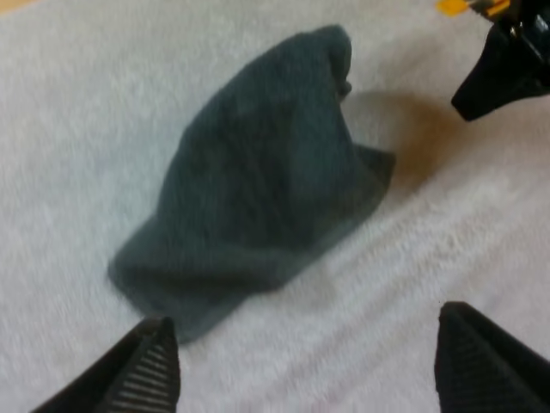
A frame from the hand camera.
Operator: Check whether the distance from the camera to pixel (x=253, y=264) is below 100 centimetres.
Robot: Yes.
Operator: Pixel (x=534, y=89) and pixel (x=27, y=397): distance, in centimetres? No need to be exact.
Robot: Around 39 centimetres.
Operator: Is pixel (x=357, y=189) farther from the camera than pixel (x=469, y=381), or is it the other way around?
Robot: It would be pixel (x=357, y=189).
